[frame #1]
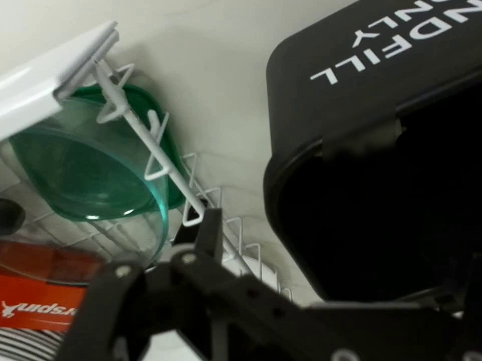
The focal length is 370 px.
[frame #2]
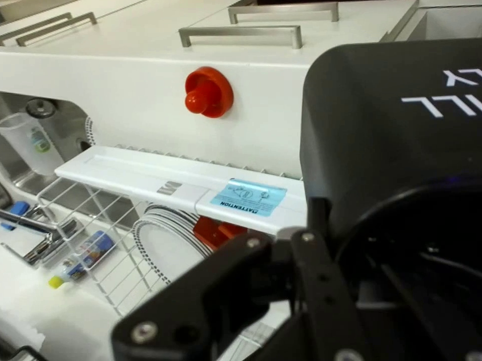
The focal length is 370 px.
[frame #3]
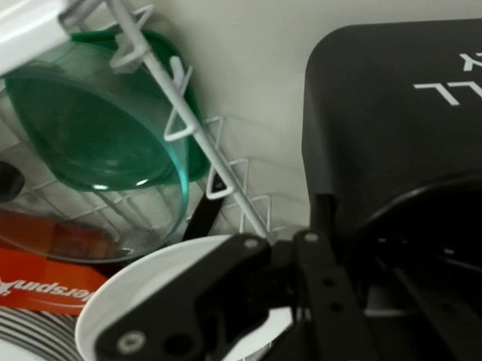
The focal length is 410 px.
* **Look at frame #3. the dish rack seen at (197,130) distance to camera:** 0.205 m.
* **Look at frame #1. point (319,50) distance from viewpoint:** 0.219 m.
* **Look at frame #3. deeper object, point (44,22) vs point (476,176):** Point (44,22).
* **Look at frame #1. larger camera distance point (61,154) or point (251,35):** Point (61,154).
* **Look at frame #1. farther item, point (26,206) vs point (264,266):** Point (264,266).
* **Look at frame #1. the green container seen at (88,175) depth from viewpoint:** 0.330 m.
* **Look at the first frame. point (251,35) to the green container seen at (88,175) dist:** 0.185 m.
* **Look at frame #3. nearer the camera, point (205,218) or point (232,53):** Point (232,53).
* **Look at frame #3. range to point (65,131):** 0.308 m.
